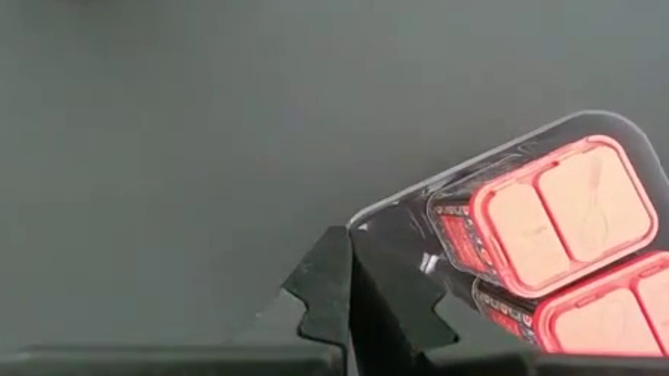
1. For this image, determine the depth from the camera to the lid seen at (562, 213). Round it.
Close to 19 cm.
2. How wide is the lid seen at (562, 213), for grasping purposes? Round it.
It's about 7 cm across.
